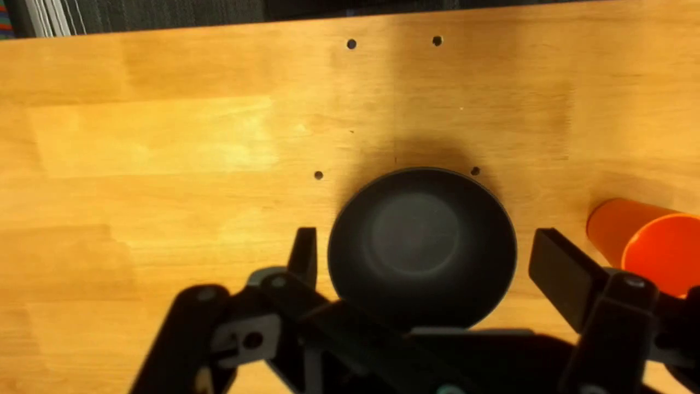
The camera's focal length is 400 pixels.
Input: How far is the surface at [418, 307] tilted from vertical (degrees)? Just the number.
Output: 30
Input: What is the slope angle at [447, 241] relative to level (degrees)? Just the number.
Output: 2
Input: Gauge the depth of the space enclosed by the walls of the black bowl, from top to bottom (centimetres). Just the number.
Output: 6.2
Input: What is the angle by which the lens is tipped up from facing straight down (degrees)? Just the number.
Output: 16
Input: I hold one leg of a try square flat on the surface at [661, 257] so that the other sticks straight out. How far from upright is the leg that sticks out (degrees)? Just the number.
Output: 81
